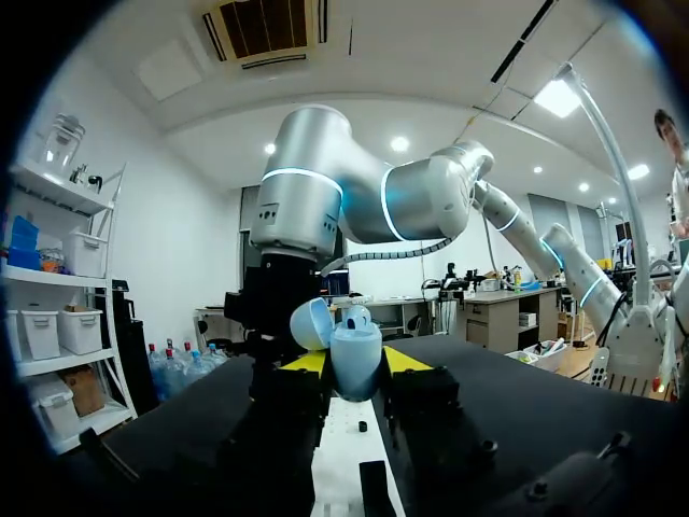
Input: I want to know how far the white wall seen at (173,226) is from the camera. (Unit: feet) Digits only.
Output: 6.0
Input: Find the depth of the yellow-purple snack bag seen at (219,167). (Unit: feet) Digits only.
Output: Not in the image
